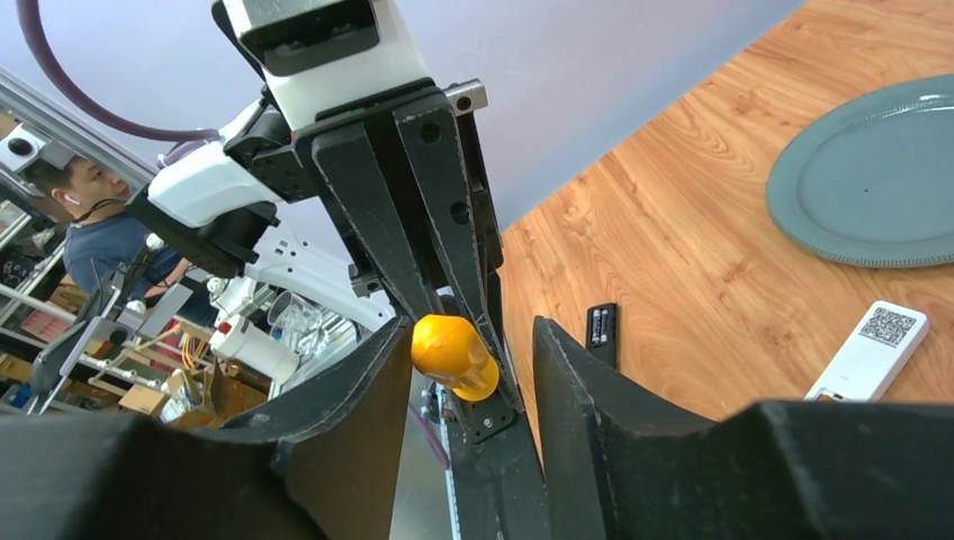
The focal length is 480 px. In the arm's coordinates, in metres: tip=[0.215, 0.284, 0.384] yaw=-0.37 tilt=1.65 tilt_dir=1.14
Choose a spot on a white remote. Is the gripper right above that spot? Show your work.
White remote: pixel (869, 360)
Where the gripper would land: below the picture
Offset right in the picture ≈ 0.131 m
Offset up in the picture ≈ 0.123 m
Picture right, in the arm's axes = (cos(yaw), sin(yaw)) = (cos(-0.37), sin(-0.37)) = (0.932, -0.362)
Picture up, in the arm's axes = (-sin(yaw), cos(yaw)) = (0.362, 0.932)
Move = offset right * picture right + offset up * picture up = 0.131 * (0.932, -0.362) + 0.123 * (0.362, 0.932) = (0.167, 0.067) m
Target = tip + move = (0.215, 0.284) + (0.167, 0.067) = (0.382, 0.351) m
Distance to move = sqrt(0.167^2 + 0.067^2) = 0.180 m
Lined up (within 0.02 m)? 0.180 >= 0.02, so no
